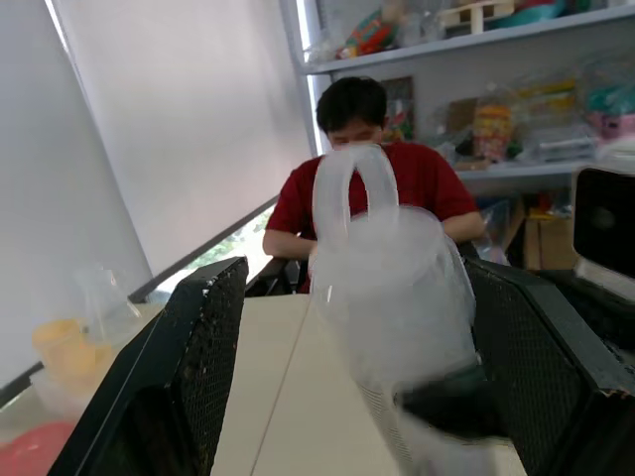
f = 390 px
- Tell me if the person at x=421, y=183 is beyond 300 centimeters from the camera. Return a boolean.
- False
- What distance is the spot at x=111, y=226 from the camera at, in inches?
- About 35.5 inches
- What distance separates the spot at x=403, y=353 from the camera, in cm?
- About 9.9 centimeters
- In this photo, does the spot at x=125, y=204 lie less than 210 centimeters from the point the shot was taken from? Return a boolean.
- True
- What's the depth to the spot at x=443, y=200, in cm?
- About 105.9 centimeters
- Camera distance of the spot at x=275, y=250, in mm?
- About 1150 millimeters
